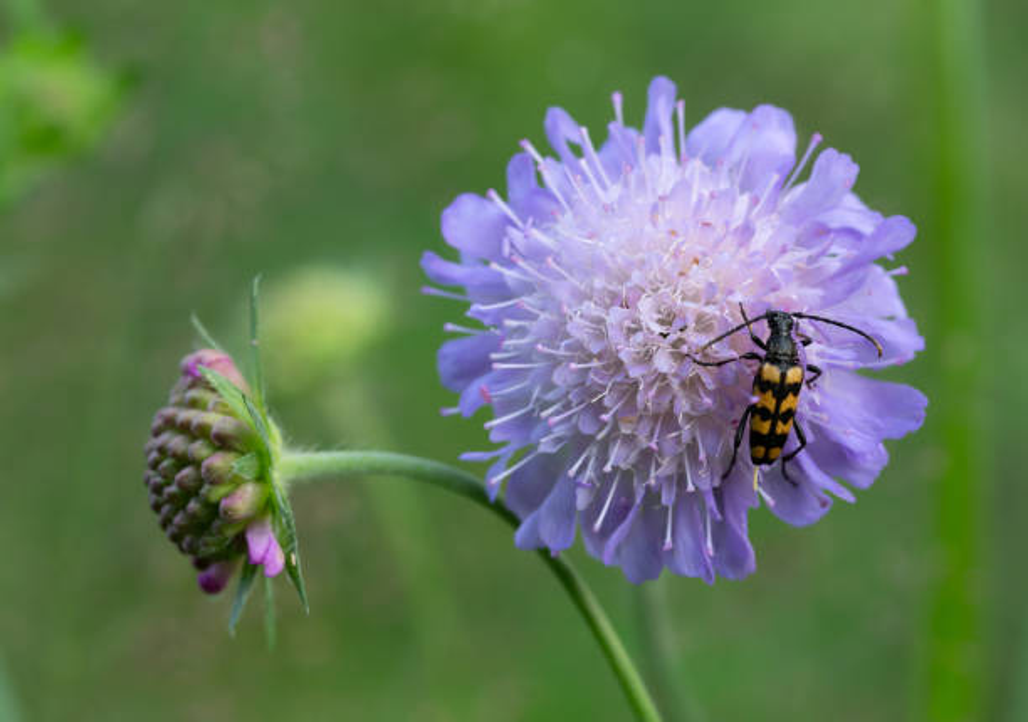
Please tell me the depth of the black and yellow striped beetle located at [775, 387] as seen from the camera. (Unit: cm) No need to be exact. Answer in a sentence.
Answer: Measured from the camera, the black and yellow striped beetle located at [775, 387] is 13 cm away.
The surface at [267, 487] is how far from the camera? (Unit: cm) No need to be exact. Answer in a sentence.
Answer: The image puts the surface at [267, 487] at a depth of 13 cm.
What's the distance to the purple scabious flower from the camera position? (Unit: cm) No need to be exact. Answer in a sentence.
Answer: The distance from the camera to the purple scabious flower is 13 cm.
